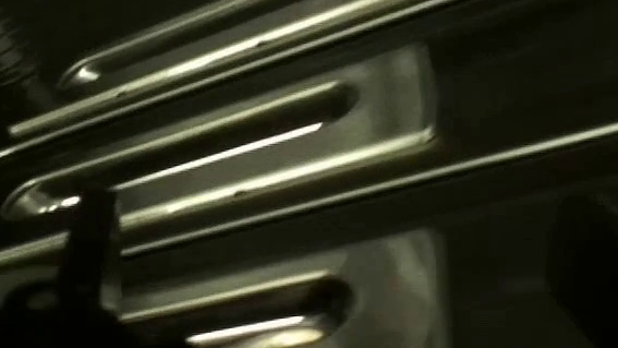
The surface at [79, 289] is how far from the camera? I need it in metres.
0.116

quick q: the surface at [89, 302] farther from cam than the surface at [613, 263]? (Y/N)
N

I need to know: is the surface at [26, 297] over 0.2 meters from the camera? (Y/N)
N

